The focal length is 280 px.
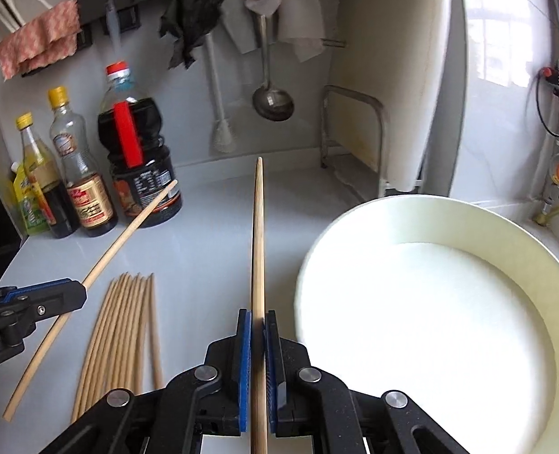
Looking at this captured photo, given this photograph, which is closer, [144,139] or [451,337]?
[451,337]

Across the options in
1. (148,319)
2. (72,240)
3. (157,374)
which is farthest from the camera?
(72,240)

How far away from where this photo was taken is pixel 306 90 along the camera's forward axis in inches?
18.49

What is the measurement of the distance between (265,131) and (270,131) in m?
0.010

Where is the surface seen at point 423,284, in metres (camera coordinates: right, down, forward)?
(0.146, 0.054, 0.245)

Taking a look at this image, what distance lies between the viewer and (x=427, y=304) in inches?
8.88

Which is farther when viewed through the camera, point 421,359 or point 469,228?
point 469,228

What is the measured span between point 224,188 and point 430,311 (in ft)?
1.290

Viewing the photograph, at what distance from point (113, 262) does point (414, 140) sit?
16.42 inches

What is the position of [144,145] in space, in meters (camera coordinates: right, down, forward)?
(-0.191, -0.122, 0.352)

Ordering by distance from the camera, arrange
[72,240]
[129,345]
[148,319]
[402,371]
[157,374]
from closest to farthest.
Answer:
[402,371]
[157,374]
[129,345]
[148,319]
[72,240]

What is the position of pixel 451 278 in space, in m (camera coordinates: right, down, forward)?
(0.184, 0.049, 0.249)

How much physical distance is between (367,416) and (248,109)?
1.631 ft

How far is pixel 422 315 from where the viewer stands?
217 mm

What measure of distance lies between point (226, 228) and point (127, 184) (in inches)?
6.42

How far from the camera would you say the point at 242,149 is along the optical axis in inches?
20.05

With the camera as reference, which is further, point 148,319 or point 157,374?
point 148,319

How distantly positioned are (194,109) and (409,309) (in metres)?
0.455

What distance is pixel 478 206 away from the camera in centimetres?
25.5

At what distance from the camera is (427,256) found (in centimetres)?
27.7

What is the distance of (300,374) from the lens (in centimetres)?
7.2

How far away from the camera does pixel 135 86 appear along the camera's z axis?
32.3cm

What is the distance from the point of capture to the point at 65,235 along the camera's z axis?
40.5cm
